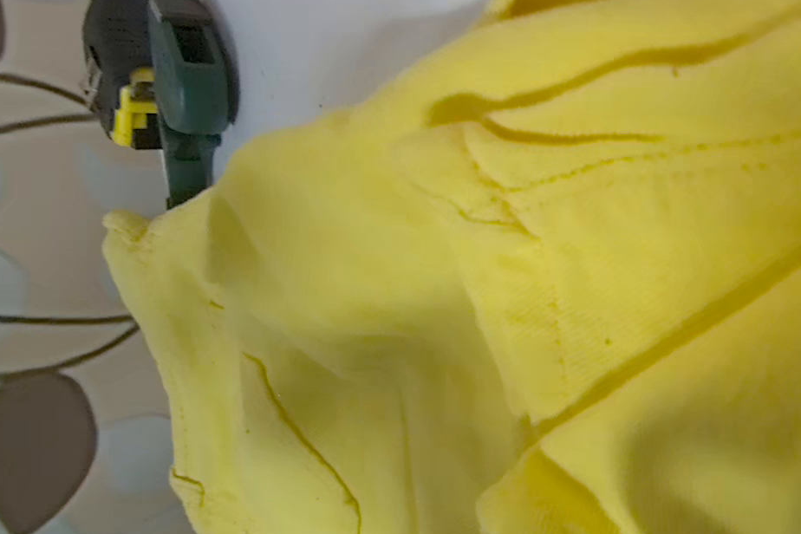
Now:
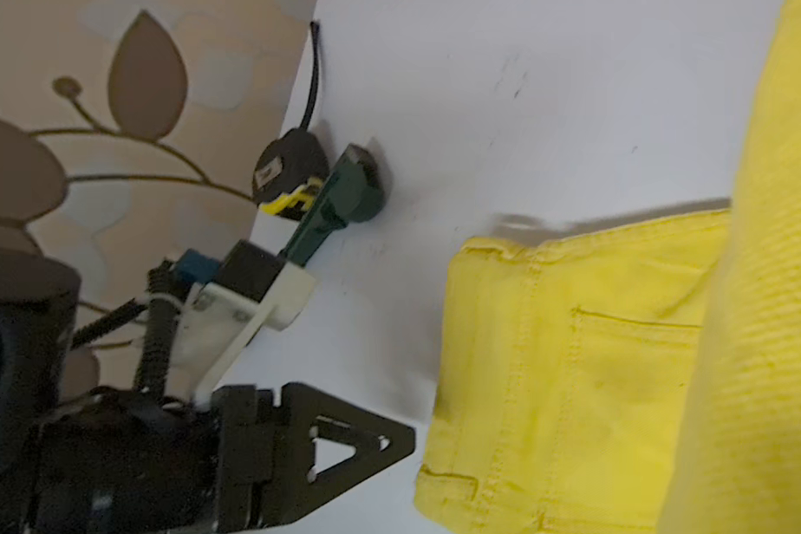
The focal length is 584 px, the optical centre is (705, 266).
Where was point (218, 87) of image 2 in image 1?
out of view
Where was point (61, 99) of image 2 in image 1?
out of view
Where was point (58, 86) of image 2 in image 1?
out of view
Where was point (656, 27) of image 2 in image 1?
out of view
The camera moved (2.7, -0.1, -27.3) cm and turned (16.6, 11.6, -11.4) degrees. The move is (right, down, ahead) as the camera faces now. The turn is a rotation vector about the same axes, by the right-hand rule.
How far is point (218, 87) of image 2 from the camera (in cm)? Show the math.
Same point in image 1: out of view, so can't triangulate
Depth by eye ≈ 63.4 cm
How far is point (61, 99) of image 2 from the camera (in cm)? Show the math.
Same point in image 1: out of view, so can't triangulate
Depth by eye ≈ 54.1 cm
